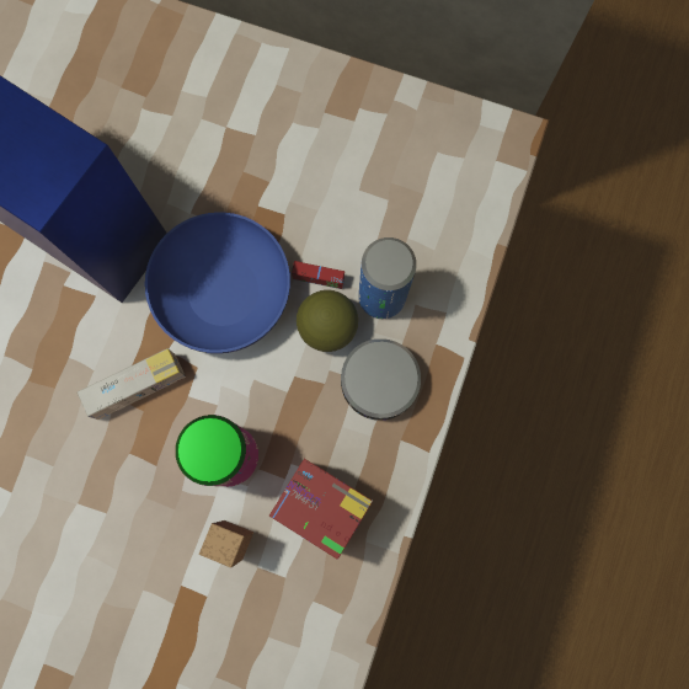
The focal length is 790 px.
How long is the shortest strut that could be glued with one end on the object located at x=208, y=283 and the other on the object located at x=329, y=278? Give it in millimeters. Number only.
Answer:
5
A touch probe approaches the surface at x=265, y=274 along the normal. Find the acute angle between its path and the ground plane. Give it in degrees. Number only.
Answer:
61
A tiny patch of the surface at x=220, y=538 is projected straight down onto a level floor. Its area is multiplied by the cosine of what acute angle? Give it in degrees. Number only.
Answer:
0
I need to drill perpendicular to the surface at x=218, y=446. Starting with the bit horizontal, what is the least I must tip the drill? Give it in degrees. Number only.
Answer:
90
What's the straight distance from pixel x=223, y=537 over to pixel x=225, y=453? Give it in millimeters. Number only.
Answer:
84
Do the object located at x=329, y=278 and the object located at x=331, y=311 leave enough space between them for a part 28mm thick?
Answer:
no
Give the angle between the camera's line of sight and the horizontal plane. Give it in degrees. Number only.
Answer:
79
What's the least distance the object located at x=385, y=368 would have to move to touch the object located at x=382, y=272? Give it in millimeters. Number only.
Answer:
27
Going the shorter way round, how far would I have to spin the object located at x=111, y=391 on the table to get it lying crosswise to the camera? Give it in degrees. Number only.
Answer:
27
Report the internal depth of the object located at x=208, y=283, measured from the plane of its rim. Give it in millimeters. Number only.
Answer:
43
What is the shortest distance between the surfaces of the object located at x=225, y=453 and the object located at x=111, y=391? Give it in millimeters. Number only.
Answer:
65
